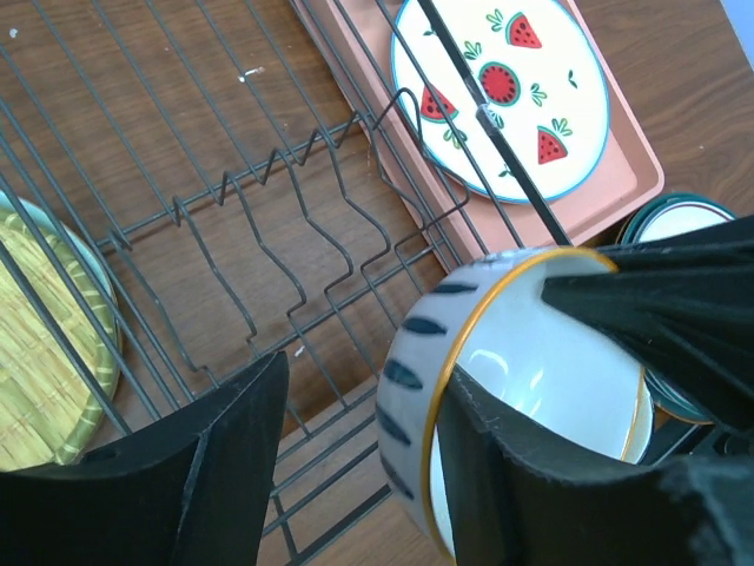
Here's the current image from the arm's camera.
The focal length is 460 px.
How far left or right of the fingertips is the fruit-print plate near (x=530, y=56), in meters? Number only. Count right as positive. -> 0.139
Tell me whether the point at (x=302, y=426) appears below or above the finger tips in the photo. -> below
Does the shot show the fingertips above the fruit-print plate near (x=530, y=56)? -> no
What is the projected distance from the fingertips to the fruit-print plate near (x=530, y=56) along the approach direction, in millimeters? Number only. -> 337
